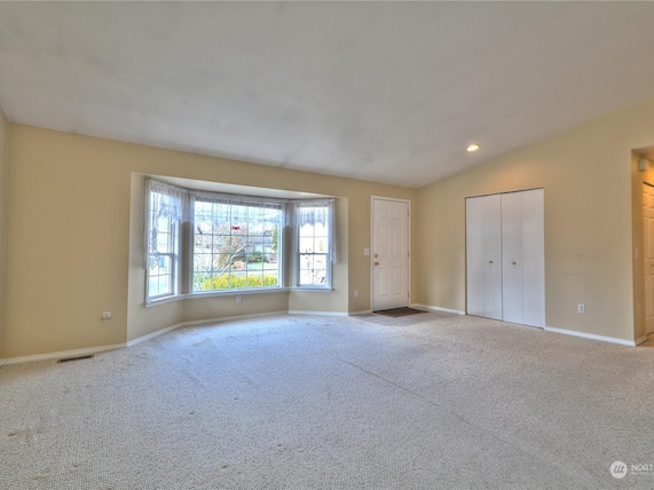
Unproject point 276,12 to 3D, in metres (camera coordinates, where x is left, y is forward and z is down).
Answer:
(0.34, 2.20, -1.57)

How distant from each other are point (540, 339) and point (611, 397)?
1.68 m

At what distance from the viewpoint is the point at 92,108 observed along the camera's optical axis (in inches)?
123

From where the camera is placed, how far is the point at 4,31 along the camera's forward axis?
2241 millimetres

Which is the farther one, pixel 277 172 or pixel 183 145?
pixel 277 172

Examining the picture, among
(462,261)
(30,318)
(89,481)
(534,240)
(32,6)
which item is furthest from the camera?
(462,261)

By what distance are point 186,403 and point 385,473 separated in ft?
5.05

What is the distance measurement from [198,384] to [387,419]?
5.25 ft

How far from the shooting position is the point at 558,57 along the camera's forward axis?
2912 mm

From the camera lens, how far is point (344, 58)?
2710 millimetres

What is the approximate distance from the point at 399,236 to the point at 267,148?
10.2 feet

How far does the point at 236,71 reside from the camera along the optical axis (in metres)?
2.75

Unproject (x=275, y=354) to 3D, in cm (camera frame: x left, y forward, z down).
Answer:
(56, 352, 118)

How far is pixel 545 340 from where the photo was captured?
4.05 m

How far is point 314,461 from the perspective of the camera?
1.75 m

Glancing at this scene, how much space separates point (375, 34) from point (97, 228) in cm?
343

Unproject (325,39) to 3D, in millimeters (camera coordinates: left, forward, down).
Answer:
(8, 2484, -1569)

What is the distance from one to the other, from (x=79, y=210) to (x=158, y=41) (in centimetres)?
214

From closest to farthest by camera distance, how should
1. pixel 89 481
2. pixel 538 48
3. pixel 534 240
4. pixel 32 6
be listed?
pixel 89 481
pixel 32 6
pixel 538 48
pixel 534 240

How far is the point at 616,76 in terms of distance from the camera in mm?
3255

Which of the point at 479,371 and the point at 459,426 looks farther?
the point at 479,371

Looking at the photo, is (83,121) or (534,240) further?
(534,240)

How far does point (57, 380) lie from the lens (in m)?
2.83
